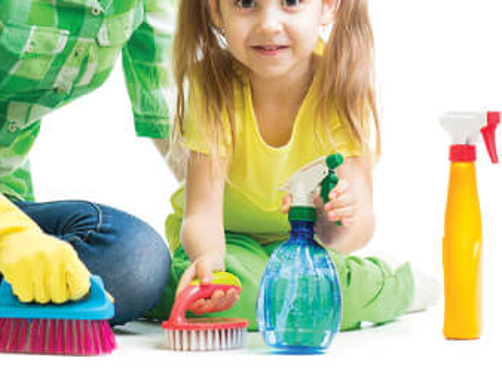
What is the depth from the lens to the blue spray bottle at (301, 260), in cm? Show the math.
Opposite edges: (306, 166), (304, 353)
Actual span across the view ≈ 20.5 cm
Span in pixels = √((306 − 304)² + (353 − 166)²) = 187 px
Focal length ≈ 2640 px
Depth = focal length × actual span ÷ span in pixels = 2640 × 20.5 ÷ 187 = 289.4 cm
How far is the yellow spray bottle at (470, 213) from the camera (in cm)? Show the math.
Opposite edges: (471, 111), (471, 340)
Actual span across the view ≈ 25.5 cm
Span in pixels = 340 − 111 = 229 px
Depth = focal length × actual span ÷ span in pixels = 2640 × 25.5 ÷ 229 = 294.0 cm
